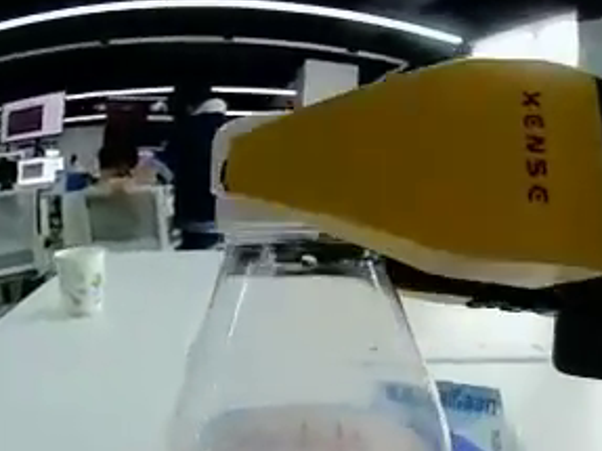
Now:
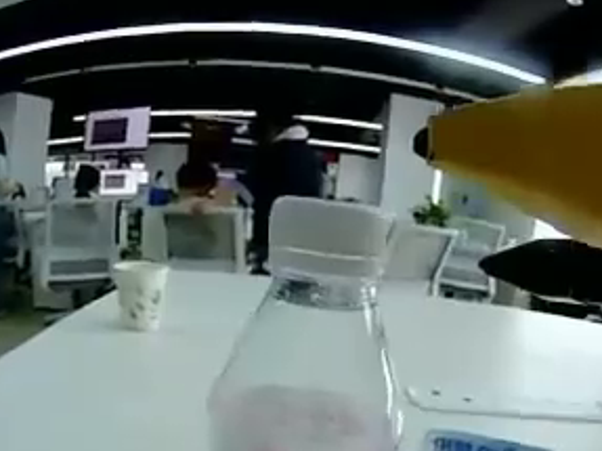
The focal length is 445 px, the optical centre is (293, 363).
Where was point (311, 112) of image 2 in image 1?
[226, 83]
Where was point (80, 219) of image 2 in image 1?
[3, 212]
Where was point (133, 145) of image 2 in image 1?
[49, 132]
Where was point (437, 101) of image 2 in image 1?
[352, 64]
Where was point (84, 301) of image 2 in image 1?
[14, 295]
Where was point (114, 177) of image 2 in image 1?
[32, 166]
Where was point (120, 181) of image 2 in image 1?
[38, 170]
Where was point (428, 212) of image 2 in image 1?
hidden
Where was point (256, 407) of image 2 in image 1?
moved
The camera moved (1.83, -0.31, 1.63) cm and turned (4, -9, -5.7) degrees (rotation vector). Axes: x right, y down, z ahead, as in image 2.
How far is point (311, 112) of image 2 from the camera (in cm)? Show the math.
Same point in image 1: (226, 83)
Lens distortion: too large to triangulate
Depth by eye ~ 505.2 cm
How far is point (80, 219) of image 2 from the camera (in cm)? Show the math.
Same point in image 1: (3, 212)
Lens distortion: too large to triangulate
Depth by eye ~ 238.3 cm
